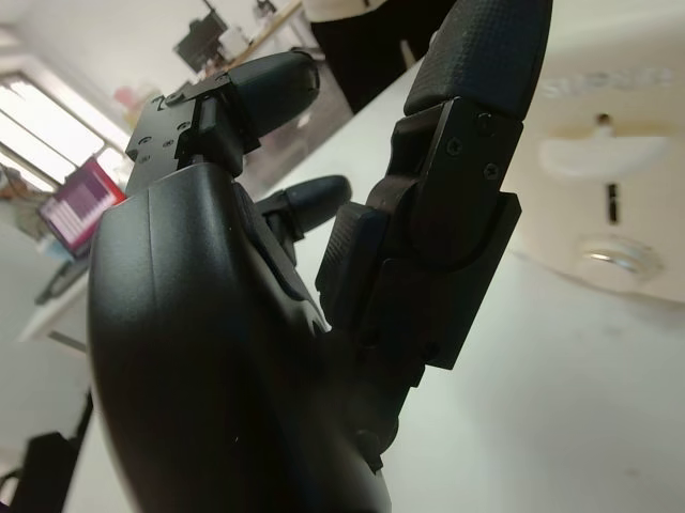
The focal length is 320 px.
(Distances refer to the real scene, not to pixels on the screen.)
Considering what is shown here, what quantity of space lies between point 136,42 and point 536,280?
3867 mm

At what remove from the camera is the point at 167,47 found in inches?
115.74

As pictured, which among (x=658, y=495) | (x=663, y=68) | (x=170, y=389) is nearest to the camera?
(x=170, y=389)

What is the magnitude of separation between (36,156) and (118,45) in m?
1.26

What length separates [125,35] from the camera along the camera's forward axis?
2891mm

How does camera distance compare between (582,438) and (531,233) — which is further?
(531,233)

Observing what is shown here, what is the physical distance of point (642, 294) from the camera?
0.596 feet

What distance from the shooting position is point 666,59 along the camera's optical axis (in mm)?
101

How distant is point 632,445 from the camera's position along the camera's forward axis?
0.485ft

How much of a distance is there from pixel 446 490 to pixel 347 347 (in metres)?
0.17

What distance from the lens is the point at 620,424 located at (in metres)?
0.15

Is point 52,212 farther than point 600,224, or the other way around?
point 52,212

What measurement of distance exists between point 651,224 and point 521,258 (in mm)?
99

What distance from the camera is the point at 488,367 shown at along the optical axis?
0.683ft

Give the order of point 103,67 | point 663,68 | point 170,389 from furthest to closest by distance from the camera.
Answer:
point 103,67 > point 663,68 > point 170,389

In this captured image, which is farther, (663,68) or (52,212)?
(52,212)

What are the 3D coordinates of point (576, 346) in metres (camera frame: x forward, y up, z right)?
(0.186, -0.058, 0.143)

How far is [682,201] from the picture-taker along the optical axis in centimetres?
12.8

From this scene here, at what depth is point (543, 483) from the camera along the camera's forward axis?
158mm

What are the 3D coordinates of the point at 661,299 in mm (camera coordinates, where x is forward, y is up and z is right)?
(175, -29, 185)

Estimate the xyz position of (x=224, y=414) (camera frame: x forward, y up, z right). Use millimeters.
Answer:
(57, -30, -20)

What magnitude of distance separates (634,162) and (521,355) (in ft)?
0.41

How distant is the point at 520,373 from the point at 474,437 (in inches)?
1.88
